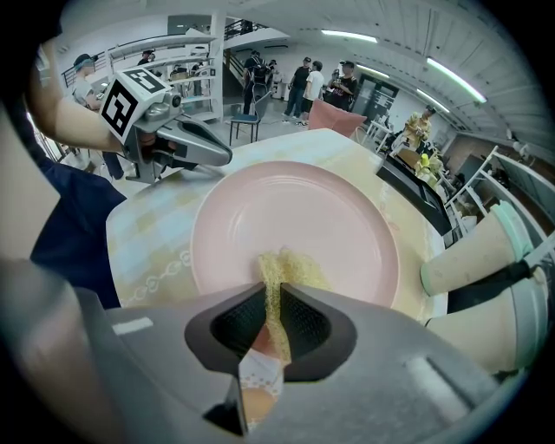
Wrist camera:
[INFO] the sponge at column 287, row 270 range from camera: 12 centimeters.
[INFO] sensor-to-point column 233, row 137 distance: 201 centimeters.
[INFO] point column 196, row 245 depth: 11 centimeters.
[INFO] direct distance the sponge at column 287, row 270–point column 342, row 266: 8 centimeters.
[INFO] point column 213, row 169 observed depth: 23 centimeters.
[INFO] viewer distance to point column 342, row 266: 15 centimeters.
[INFO] more remote of point column 383, row 171 and point column 178, row 205: Point column 383, row 171.
